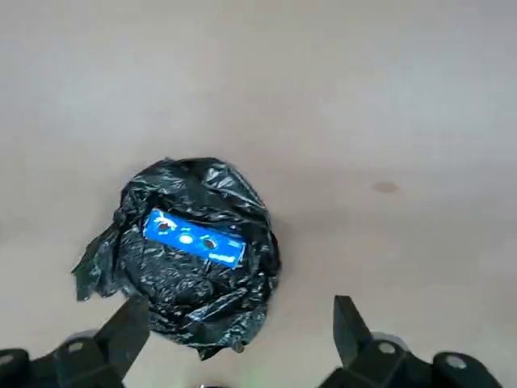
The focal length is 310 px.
### The blue snack at 194,238 — left of the gripper or not?
Yep.

### How far forward is the blue snack at 194,238, measured from the fingertips along where the gripper points? [centimetres] Leave out the unit.
40

